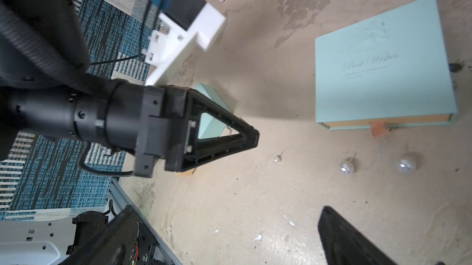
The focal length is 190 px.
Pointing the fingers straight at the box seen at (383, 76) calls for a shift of thirteen centimetres right and four centimetres up.
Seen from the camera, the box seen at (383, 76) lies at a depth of sixteen centimetres.
